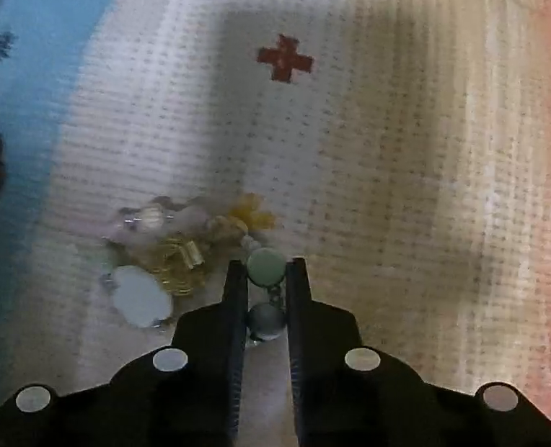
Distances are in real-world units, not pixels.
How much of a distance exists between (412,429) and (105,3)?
19.1 cm

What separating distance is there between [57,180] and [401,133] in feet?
0.419

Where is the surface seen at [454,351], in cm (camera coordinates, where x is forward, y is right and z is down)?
(13.4, 5.9, 4.4)

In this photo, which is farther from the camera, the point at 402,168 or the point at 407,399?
the point at 402,168

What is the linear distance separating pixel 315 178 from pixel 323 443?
9.2 cm

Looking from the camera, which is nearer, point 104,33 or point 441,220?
point 441,220

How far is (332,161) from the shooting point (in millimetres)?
147

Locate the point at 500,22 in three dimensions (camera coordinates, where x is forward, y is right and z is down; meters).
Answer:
(0.155, 0.095, -0.082)

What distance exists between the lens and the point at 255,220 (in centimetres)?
14.4

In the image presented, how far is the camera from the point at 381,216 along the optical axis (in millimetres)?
143

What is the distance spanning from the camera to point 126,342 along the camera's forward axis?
5.48 inches

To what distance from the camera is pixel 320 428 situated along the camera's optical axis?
0.234 feet

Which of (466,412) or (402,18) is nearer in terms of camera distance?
(466,412)

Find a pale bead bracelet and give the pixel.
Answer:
[159,258]

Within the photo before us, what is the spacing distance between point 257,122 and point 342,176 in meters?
0.035

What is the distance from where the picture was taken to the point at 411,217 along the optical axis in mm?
143

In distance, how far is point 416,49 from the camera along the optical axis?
0.154m

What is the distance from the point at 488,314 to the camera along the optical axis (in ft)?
0.447
